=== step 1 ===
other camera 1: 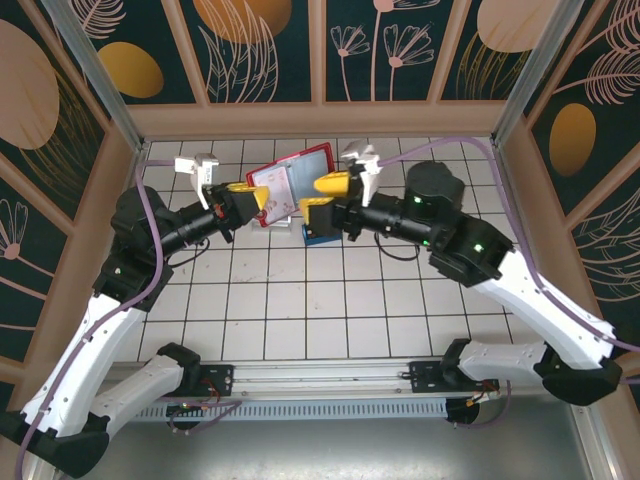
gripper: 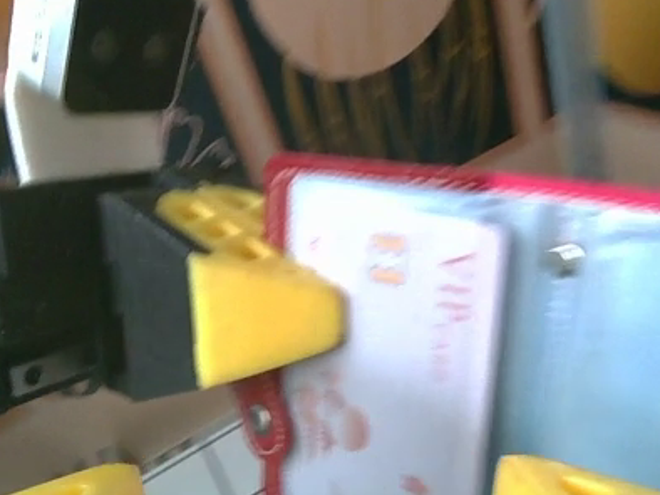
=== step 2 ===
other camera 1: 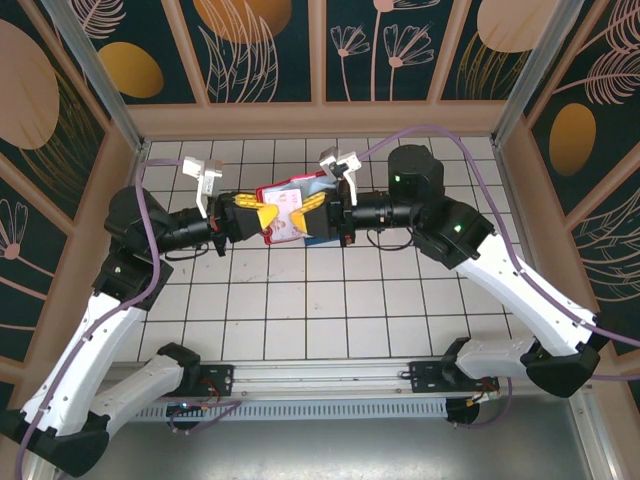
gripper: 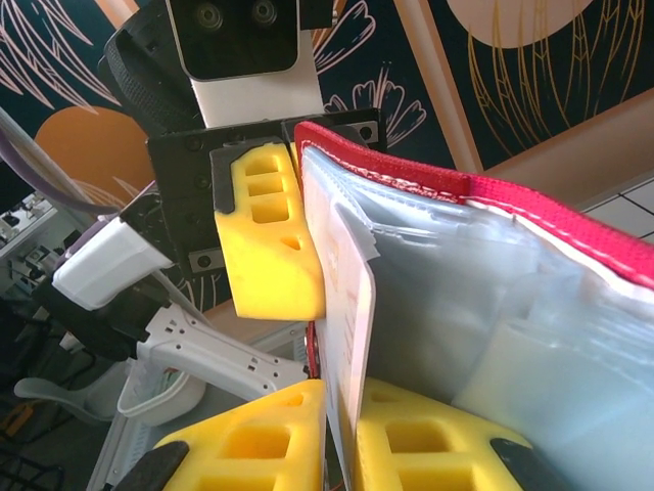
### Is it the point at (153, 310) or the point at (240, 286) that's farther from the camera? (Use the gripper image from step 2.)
the point at (153, 310)

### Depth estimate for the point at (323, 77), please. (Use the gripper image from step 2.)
60cm

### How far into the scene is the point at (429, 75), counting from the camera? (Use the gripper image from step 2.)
62cm

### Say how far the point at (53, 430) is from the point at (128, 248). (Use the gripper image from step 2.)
270cm

